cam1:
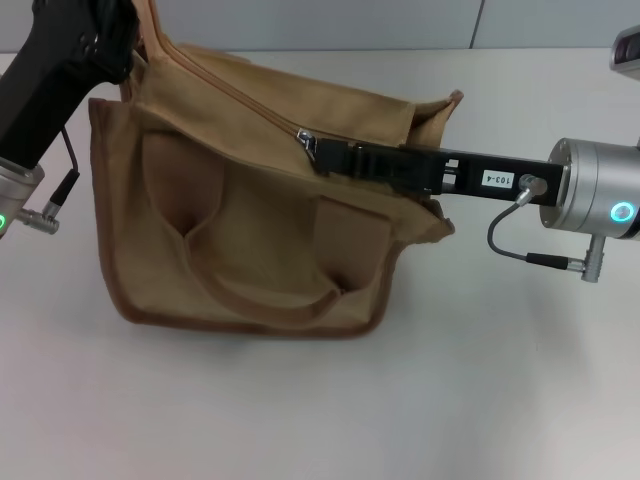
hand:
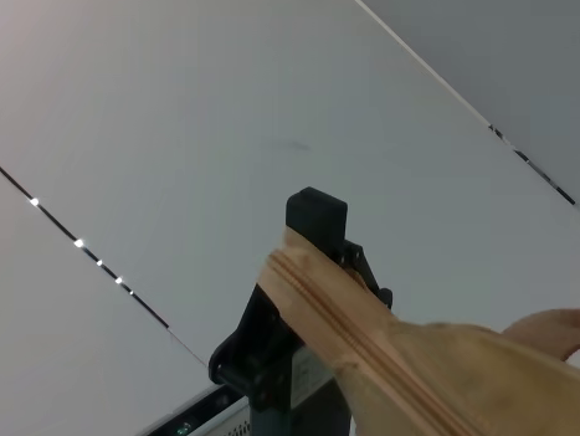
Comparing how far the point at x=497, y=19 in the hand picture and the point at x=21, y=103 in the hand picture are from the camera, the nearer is the point at x=497, y=19 in the hand picture.
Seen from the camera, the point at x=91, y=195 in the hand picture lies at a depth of 78 centimetres.
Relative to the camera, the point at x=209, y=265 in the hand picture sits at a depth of 78 centimetres.
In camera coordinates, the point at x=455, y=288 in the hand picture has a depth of 79 centimetres.
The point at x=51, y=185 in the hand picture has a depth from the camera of 78 centimetres.
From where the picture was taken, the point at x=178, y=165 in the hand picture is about 79 centimetres away.
